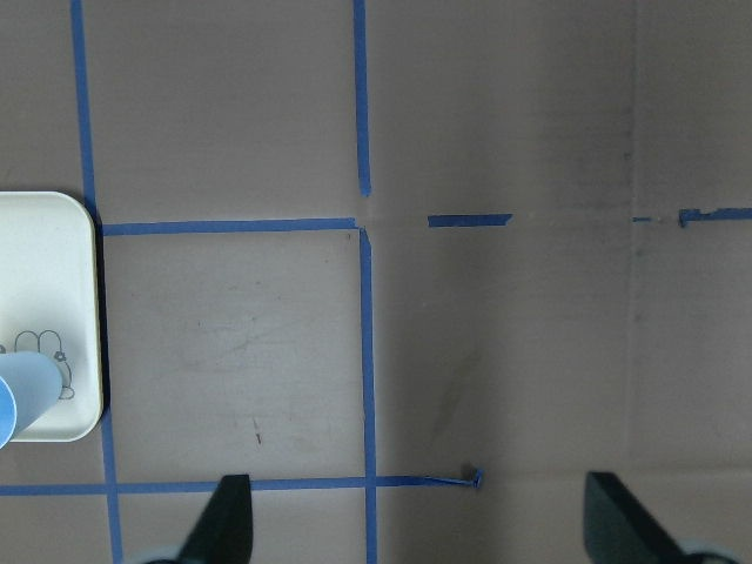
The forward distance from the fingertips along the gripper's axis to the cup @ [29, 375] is 27.8 centimetres.
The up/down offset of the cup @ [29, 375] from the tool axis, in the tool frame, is 4.6 centimetres down.
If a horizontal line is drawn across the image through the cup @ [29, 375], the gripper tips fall below it.
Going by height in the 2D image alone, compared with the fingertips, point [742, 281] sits higher.
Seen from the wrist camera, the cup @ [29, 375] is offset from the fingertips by 29.7 centimetres left.
